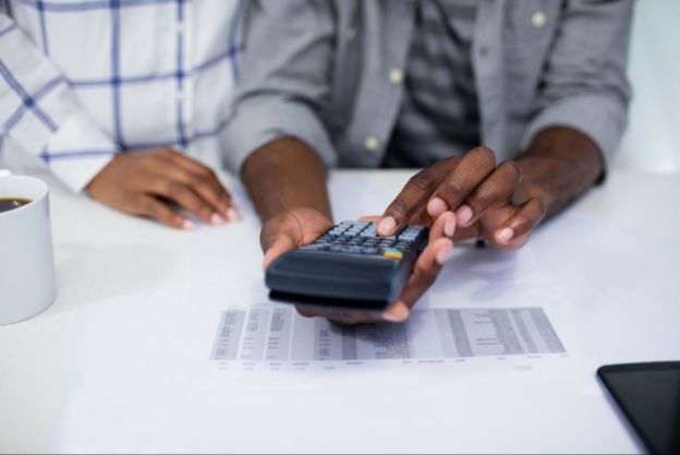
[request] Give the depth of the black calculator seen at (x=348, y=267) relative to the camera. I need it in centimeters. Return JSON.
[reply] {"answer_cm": 76.8}
